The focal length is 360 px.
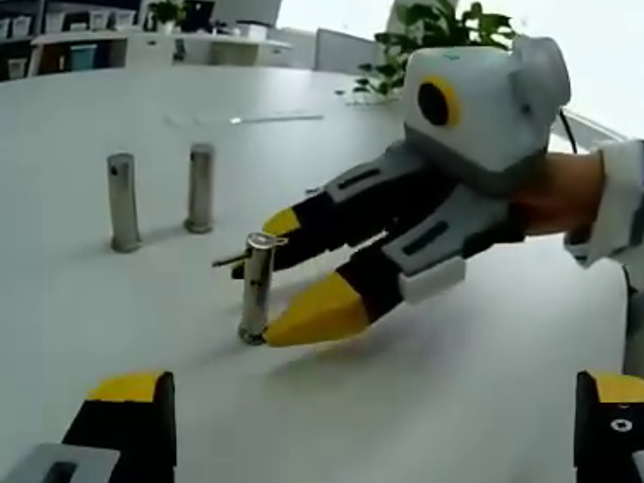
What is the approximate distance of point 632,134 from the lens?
5.284 feet

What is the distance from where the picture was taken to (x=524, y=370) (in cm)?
19.9

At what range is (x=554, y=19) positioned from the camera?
1.74 meters

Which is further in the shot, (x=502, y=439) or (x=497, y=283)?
(x=497, y=283)

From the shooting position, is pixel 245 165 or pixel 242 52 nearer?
pixel 245 165

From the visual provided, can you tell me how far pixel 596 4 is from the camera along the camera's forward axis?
58.10 inches

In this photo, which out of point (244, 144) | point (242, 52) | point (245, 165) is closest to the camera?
point (245, 165)

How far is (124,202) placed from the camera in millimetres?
213

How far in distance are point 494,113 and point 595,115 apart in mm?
2472

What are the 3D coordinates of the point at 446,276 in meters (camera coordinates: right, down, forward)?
(0.056, 0.016, 0.157)

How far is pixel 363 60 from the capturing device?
5.764ft

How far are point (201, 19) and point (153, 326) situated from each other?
3753mm

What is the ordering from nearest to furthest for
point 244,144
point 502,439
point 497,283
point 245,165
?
point 502,439, point 497,283, point 245,165, point 244,144

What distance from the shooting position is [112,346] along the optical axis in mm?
165

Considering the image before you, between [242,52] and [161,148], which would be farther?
[242,52]

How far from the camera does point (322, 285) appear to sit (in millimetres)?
163

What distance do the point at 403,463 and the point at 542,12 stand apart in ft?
9.06

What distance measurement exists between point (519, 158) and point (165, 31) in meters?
3.40

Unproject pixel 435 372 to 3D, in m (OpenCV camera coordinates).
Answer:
(0.064, 0.077, 0.194)

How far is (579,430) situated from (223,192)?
12.65 inches

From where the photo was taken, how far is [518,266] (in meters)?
0.31

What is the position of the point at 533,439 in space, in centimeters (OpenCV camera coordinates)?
(11.2, 11.3, 15.4)

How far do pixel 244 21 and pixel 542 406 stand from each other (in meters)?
4.24
